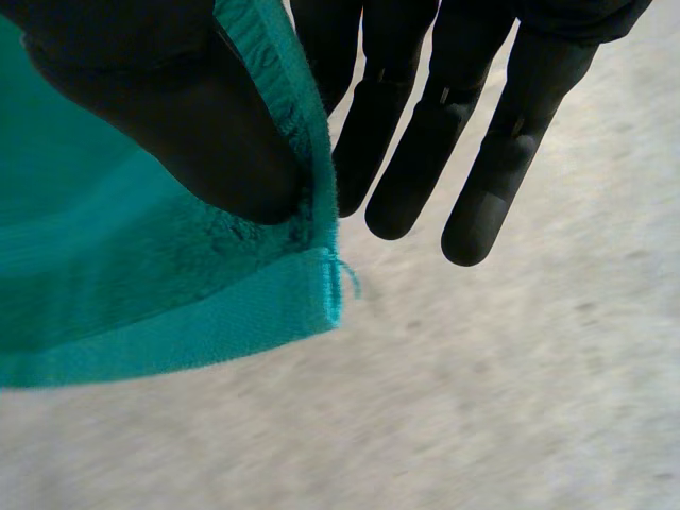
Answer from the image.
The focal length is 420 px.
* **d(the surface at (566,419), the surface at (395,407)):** 9.2 inches.
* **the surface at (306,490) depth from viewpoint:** 19.4 inches.
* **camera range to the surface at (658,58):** 21.0 inches.
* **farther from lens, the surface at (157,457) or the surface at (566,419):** The surface at (566,419).
